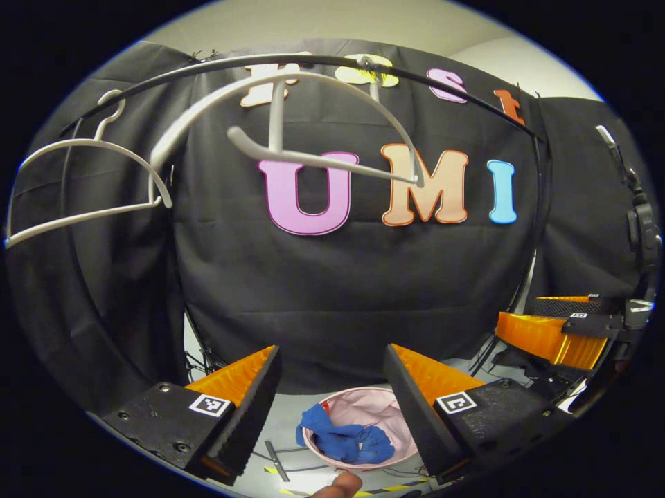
**Compute the depth of pixel (408, 111) in camera coordinates. Tell me briefly.**
The picture puts pixel (408, 111) at a depth of 58.9 cm.

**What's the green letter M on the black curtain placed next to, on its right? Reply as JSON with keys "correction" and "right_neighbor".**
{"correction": "the M is tan/orange, not green", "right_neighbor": "blue letter I"}

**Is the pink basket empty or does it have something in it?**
It has some crumpled blue fabric in it.

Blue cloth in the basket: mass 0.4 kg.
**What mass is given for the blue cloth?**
0.4 kg

**Please tell me the depth of the pink laundry hamper seen at (373, 408) as seen from the camera. Answer in a sentence.**
Relative to the camera, the pink laundry hamper seen at (373, 408) sits at a depth of 53.6 cm.

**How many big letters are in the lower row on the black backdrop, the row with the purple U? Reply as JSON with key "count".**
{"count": 3}

